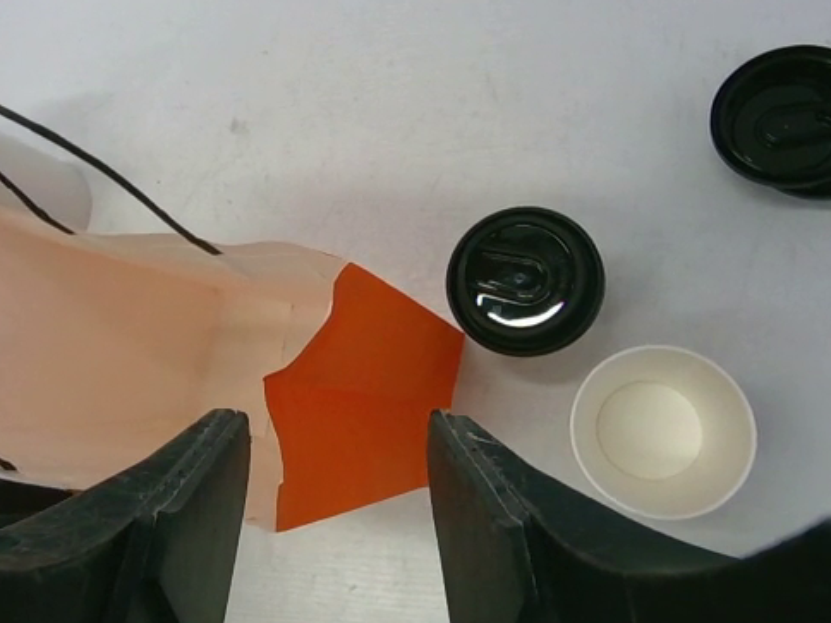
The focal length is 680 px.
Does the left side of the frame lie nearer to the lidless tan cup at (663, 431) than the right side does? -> no
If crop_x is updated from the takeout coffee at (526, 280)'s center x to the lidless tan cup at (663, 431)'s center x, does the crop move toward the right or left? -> right
